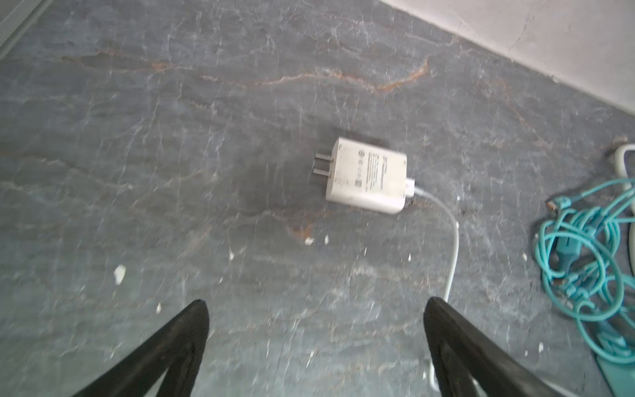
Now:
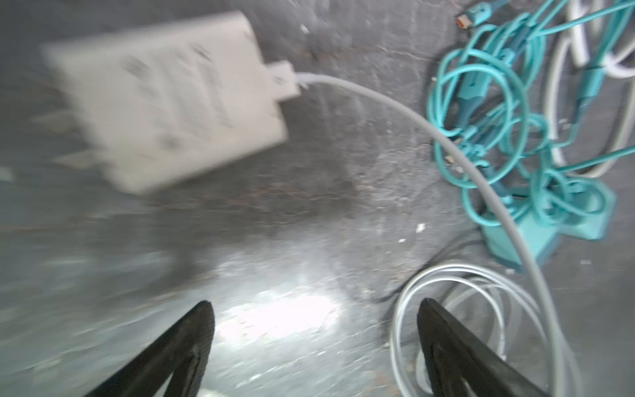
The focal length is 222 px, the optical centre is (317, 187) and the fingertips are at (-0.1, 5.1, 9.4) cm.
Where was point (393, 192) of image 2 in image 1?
[515, 308]
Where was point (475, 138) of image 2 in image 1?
[577, 283]
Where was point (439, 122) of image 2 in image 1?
[546, 264]
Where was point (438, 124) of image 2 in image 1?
[545, 265]
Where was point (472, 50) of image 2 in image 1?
[562, 223]
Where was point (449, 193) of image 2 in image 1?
[561, 323]
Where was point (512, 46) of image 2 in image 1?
[593, 225]
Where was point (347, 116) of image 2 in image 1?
[481, 248]
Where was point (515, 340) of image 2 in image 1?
out of view
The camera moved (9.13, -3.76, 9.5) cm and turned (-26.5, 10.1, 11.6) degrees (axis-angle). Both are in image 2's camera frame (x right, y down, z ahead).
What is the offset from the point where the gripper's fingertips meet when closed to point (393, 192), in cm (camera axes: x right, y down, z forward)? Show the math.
In image 1: (515, 308)
Lens distortion: small
With the camera's turn undone = (515, 308) rotated by (26.5, -10.1, -11.6) degrees = (448, 159)
Parallax in x = 448 - 393 = 55 px
Pixels from centre = 448 - 317 = 131 px
Depth = (focal length * move right - pixels from centre * move ahead) / parallax = (222 * 9.13 - 131 * 9.5) / 55 = (2026.86 - 1244.5) / 55 = 782.36 / 55 = 14.2 cm
Right of the camera = (x - centre x) * depth / focal length = (393 - 317) * 14.2 / 222 = 4.9 cm
Down from the camera = (y - centre y) * depth / focal length = (192 - 187) * 14.2 / 222 = 0.3 cm
From the fingertips = (right, down, depth) - fingertips = (4.9, 0.3, 14.2) - (-0.1, 5.1, 9.4) = (5.0, -4.8, 4.8) cm
If I closed now, would that point be between the fingertips? no
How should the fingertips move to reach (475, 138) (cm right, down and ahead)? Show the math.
In image 1: (577, 283)
Lens distortion: small, but non-square pixels can throw off triangulation
Depth ≈ 14.4 cm
Right of the camera ≈ 10.2 cm
Down from the camera ≈ -3.0 cm
From the fingertips = (right, down, depth) - fingertips = (10.2, -3.0, 14.4) - (-0.1, 5.1, 9.4) = (10.3, -8.1, 5.0) cm
If I closed now, would that point be between the fingertips? no
